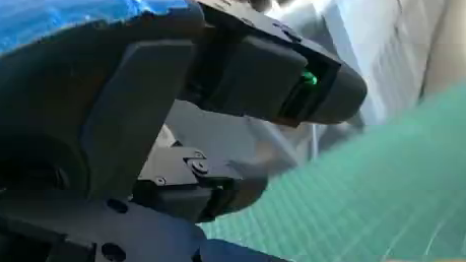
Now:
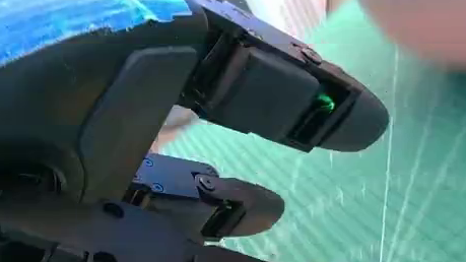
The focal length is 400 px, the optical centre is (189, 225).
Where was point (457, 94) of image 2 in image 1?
out of view
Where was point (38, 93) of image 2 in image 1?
on the gripper
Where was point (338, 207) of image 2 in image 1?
out of view
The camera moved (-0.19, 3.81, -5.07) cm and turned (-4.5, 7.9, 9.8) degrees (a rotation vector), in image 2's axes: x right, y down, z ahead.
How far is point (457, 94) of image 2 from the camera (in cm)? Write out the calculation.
Match in image 1: out of view, so can't triangulate
Depth by eye ≈ 27.3 cm
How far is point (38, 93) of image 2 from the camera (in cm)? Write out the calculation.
Match in image 1: it moves with the camera, so can't triangulate
Depth by eye ≈ 5.7 cm
